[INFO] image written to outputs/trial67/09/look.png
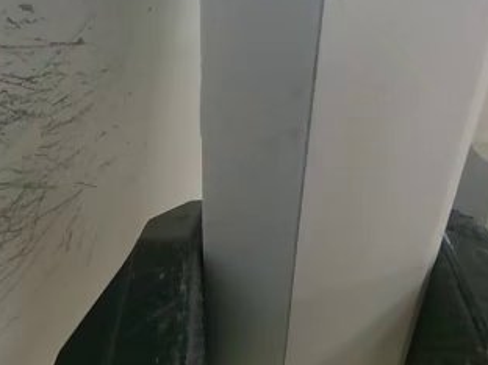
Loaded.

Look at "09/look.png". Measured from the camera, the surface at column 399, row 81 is 6.1cm away.
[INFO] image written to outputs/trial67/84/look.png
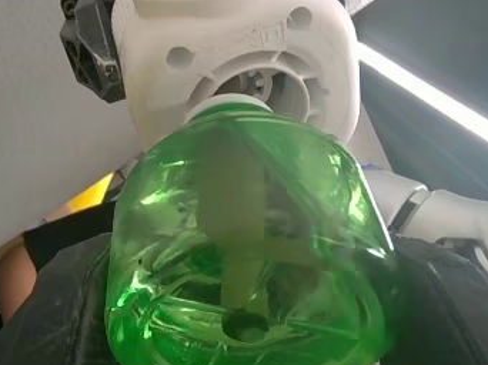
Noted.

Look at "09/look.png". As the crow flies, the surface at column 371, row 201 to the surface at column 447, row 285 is 1.3cm.
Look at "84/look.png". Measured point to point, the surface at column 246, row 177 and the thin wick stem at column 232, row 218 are 0.9cm apart.
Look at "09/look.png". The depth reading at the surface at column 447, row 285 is 6.9cm.
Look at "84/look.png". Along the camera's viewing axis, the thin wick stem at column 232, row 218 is 7.7cm out.
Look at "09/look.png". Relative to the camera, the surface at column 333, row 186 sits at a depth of 6.6cm.
